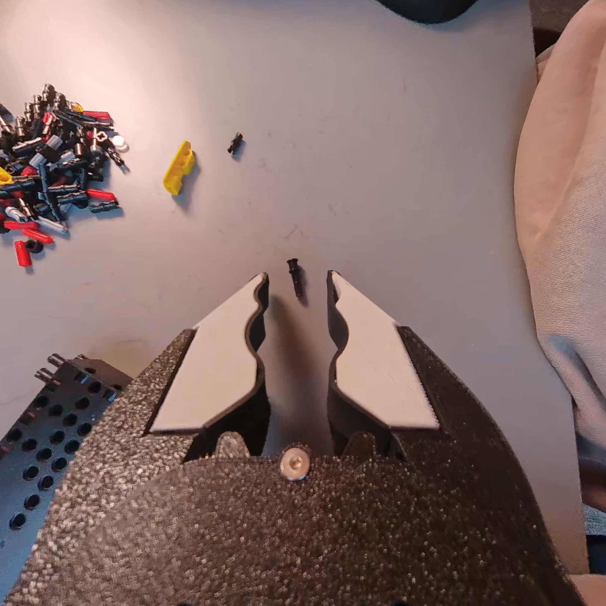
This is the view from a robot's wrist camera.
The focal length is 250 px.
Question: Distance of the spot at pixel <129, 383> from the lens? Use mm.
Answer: 137 mm

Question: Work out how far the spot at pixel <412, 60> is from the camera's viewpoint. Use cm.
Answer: 21.0 cm

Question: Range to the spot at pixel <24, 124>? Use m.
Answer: 0.160 m

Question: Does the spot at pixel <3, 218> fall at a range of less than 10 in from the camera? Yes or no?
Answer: yes

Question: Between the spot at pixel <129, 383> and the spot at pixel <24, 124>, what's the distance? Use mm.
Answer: 177 mm

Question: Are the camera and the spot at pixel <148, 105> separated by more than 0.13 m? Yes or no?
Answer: yes

